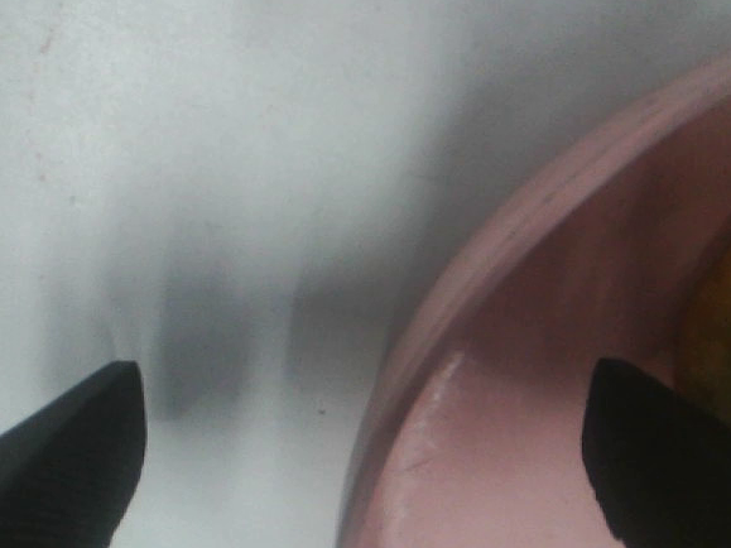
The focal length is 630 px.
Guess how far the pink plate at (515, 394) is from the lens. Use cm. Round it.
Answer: roughly 13 cm
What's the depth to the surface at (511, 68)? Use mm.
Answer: roughly 110 mm
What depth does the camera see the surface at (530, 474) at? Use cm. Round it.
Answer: roughly 14 cm
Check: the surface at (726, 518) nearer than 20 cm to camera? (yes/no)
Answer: yes
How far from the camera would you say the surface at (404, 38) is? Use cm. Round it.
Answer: roughly 11 cm
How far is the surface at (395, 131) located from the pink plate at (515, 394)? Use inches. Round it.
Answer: roughly 2 in
